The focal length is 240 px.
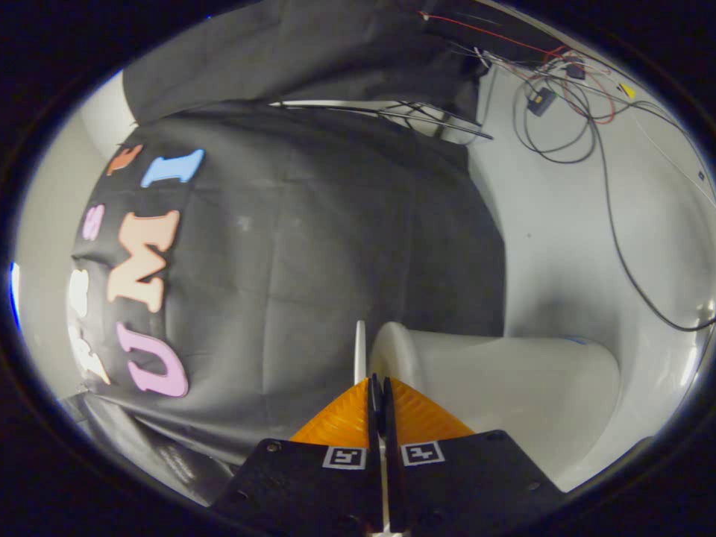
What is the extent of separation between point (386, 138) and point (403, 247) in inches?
15.85

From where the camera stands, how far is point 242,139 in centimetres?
55.6

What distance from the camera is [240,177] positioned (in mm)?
553

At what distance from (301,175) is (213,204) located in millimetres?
263

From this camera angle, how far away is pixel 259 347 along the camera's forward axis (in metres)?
0.521

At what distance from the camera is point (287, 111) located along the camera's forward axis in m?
0.622

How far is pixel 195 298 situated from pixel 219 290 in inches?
3.68

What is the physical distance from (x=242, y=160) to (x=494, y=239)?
0.752 m

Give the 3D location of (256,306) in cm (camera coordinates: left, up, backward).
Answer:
(24.2, -10.0, -53.0)

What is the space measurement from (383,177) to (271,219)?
306 mm

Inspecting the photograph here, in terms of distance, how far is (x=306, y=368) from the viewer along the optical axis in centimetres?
52.3

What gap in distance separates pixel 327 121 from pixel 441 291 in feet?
2.193

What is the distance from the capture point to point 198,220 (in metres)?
0.546

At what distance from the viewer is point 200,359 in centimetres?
51.9

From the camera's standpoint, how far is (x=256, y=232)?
54.2 centimetres

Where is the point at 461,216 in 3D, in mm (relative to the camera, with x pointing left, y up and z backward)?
(-275, 163, -591)

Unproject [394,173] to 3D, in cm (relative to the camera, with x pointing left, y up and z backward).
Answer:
(-9.3, 29.1, -58.8)

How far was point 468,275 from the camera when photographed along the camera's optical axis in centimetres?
56.0
